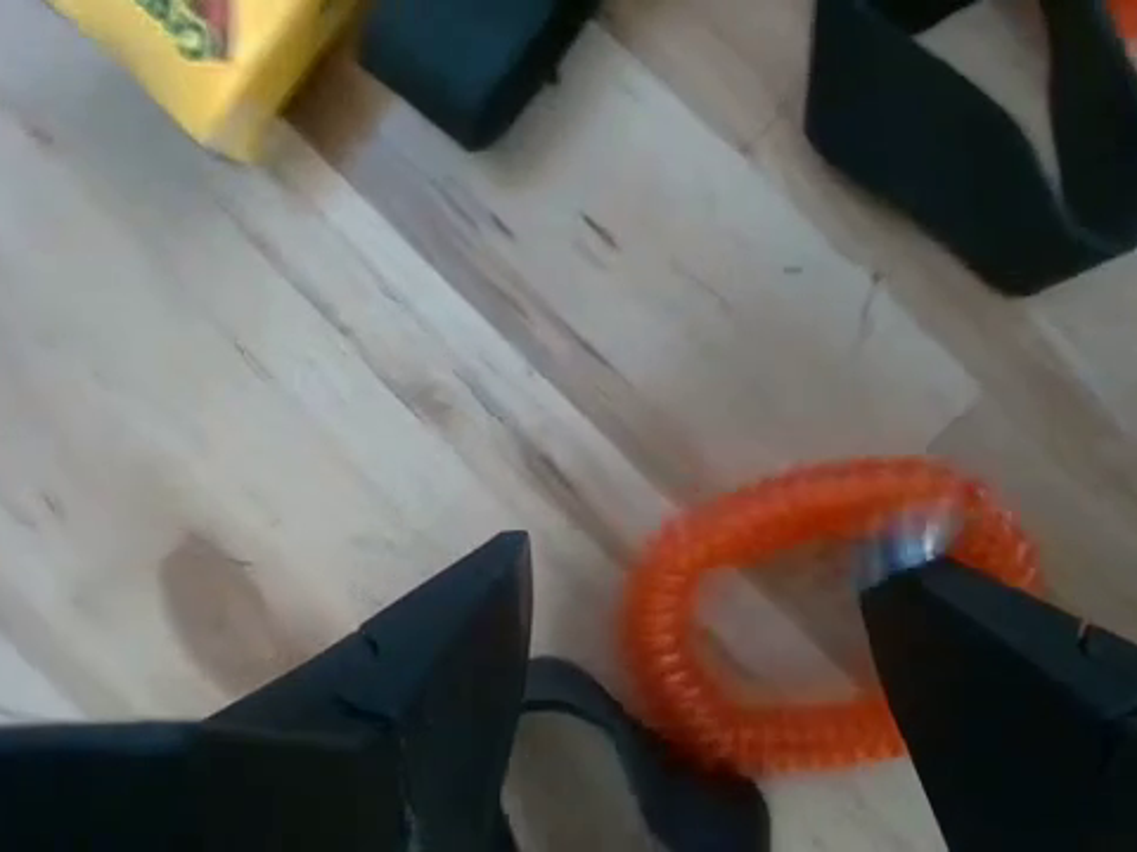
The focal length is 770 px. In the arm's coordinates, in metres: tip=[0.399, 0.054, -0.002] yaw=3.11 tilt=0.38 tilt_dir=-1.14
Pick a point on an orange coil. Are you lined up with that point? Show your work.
Orange coil: at (830, 500)
Going straight down, the gripper lands at: (714, 554)
Error right in the image ≈ 0.016 m
Error up in the image ≈ 0.009 m
Image right, in the arm's axes = (cos(yaw), sin(yaw)) = (cos(3.11), sin(3.11)) = (-1.000, 0.032)
Image up, in the arm's axes = (-sin(yaw), cos(yaw)) = (-0.032, -1.000)
Move = error right * image right + error up * image up = 0.016 * (-1.000, 0.032) + 0.009 * (-0.032, -1.000) = (-0.016, -0.008) m
Goal = tip + move = (0.399, 0.054) + (-0.016, -0.008) = (0.383, 0.046) m
Length of the move = sqrt((-0.016)^2 + (-0.008)^2) = 0.018 m
Lined up (within 0.02 m)? 0.018 < 0.02, so yes
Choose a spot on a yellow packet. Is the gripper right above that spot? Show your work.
Yellow packet: at (221, 55)
Going straight down, the gripper lands at: (714, 554)
Error right in the image ≈ -0.065 m
Error up in the image ≈ 0.069 m
Image right, in the arm's axes = (cos(yaw), sin(yaw)) = (cos(3.11), sin(3.11)) = (-1.000, 0.032)
Image up, in the arm's axes = (-sin(yaw), cos(yaw)) = (-0.032, -1.000)
Move = error right * image right + error up * image up = -0.065 * (-1.000, 0.032) + 0.069 * (-0.032, -1.000) = (0.063, -0.071) m
Goal = tip + move = (0.399, 0.054) + (0.063, -0.071) = (0.462, -0.017) m
Length of the move = sqrt(0.063^2 + (-0.071)^2) = 0.095 m
Lined up (within 0.02 m)? 0.095 >= 0.02, so no
